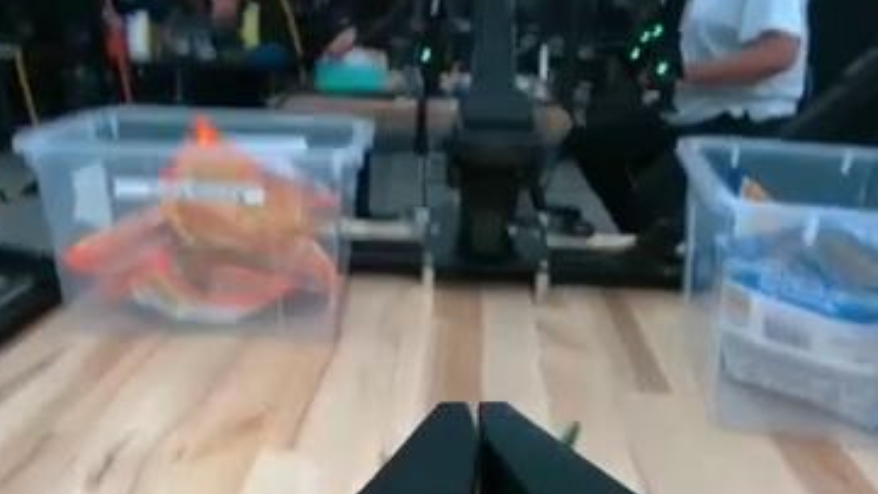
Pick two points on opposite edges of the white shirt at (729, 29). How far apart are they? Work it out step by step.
True size ≈ 30.3 cm
Opposite edges: (682, 29), (806, 29)
Size in the image = 806 - 682 = 124 px
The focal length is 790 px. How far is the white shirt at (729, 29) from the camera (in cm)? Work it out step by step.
Depth = focal length * true size / size in the image = 790 * 30.3 / 124 = 193.0 cm
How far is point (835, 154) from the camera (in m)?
0.650
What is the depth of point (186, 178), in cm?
56.4
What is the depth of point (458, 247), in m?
0.763
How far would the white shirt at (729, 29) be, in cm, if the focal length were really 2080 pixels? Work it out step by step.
Depth = focal length * true size / size in the image = 2080 * 30.3 / 124 = 508.3 cm
